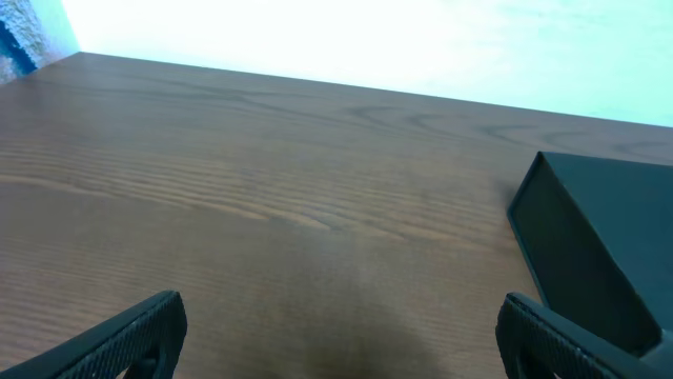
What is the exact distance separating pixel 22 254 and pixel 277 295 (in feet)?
0.69

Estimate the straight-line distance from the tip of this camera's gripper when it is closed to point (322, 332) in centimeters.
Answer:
16.7

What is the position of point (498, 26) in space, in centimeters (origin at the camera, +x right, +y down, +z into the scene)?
(25.5, -26.2, 54.2)

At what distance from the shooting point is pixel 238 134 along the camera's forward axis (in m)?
0.45

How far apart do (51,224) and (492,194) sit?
17.54 inches

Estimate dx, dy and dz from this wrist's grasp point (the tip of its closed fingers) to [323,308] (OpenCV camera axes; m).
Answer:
(-0.011, 0.057, 0.166)

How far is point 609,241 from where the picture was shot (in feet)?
0.74

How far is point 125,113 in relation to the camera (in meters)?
0.47

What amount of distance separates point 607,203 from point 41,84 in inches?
28.26

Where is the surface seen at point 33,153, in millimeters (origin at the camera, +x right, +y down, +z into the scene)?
(-344, -42, 379)

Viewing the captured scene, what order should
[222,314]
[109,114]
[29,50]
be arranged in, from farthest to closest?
[29,50], [109,114], [222,314]

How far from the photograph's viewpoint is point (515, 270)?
0.31 metres

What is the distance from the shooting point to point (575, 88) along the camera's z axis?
1.912 ft

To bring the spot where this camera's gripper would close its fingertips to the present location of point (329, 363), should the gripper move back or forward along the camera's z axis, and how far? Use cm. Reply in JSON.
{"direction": "forward", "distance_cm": 13.5}

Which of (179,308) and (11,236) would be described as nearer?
(179,308)

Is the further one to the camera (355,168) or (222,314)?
(355,168)

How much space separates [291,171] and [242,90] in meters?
0.23

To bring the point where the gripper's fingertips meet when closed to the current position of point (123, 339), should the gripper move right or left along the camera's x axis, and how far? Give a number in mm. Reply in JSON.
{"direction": "left", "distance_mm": 44}

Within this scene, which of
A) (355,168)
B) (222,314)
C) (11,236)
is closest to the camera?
(222,314)

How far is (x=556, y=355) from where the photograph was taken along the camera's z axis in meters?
0.07

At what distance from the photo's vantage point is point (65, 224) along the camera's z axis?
0.30 metres

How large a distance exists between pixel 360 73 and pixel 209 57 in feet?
0.90

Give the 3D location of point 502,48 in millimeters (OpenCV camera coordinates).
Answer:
(269, -234, 560)

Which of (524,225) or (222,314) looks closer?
(222,314)

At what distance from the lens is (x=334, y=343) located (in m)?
0.24

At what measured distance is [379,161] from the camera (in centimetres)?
42.5

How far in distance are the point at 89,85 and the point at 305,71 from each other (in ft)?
1.11
